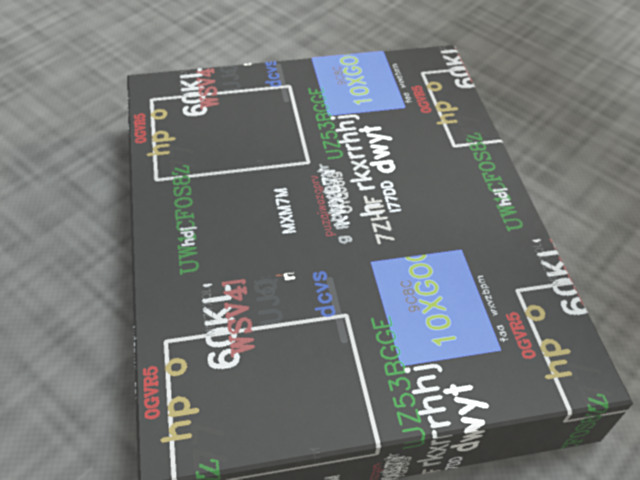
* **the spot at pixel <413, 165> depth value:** 0.21 meters.
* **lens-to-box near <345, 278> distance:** 0.18 meters.
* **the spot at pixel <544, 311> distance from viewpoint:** 0.18 meters.
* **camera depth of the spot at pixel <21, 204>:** 0.23 meters.
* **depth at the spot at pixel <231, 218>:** 0.20 meters.
